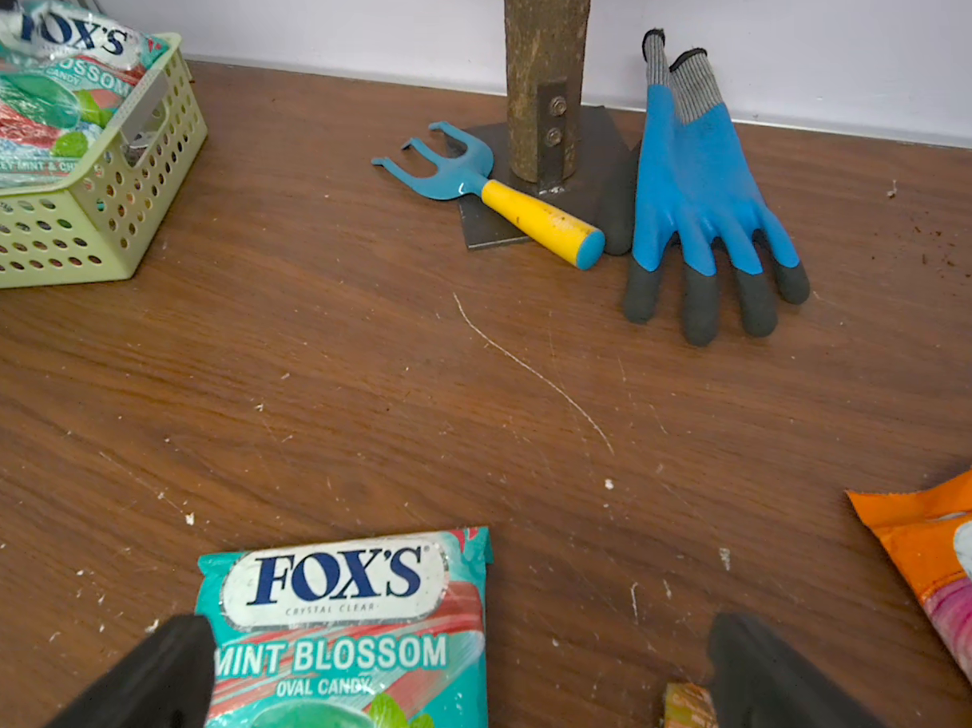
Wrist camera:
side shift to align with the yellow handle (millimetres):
right 74
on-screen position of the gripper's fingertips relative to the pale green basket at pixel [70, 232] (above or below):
below
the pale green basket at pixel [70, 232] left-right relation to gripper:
left
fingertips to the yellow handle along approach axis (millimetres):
283
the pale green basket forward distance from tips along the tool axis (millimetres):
299
